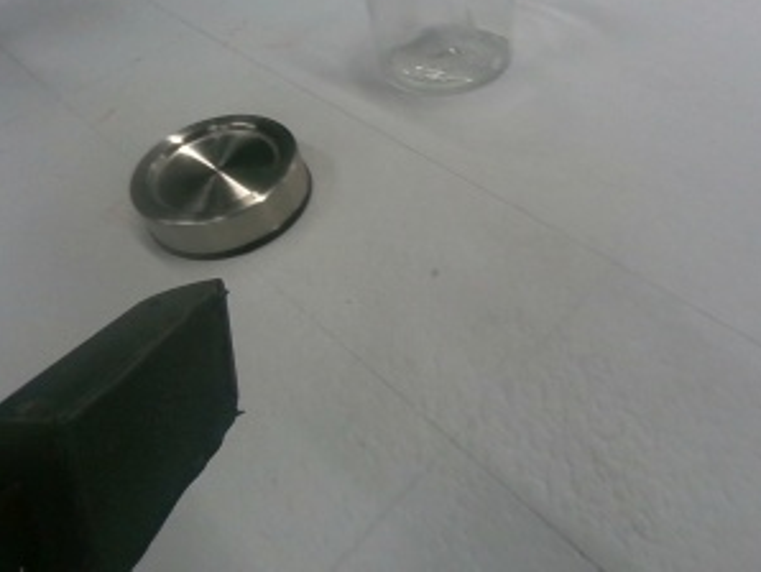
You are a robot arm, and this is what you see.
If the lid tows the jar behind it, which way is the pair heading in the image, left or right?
left
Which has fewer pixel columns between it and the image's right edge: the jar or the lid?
the jar
